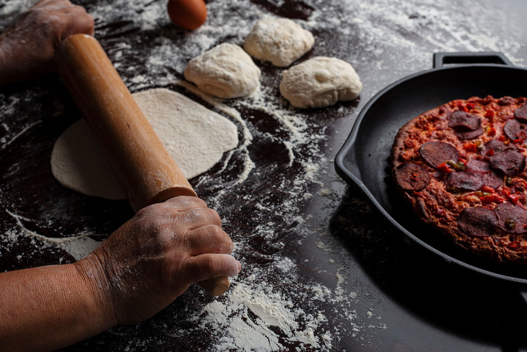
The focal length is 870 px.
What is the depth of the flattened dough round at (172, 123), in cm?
90.6
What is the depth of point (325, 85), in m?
0.945
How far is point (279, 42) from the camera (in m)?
0.999
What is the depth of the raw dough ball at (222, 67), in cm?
95.4
